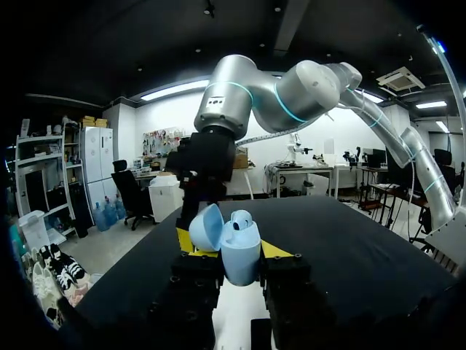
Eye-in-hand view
Jaw opening for the pale blue case at 242,247? Answer in meters. Answer in JSON.
Answer: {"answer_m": 0.024}
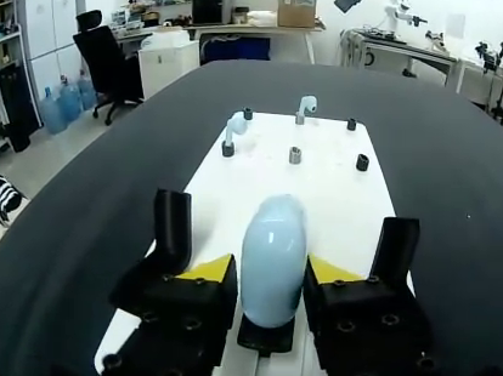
Jaw opening for the light-blue earbud case at 271,261? Answer in meters. Answer in JSON.
Answer: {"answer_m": 0.024}
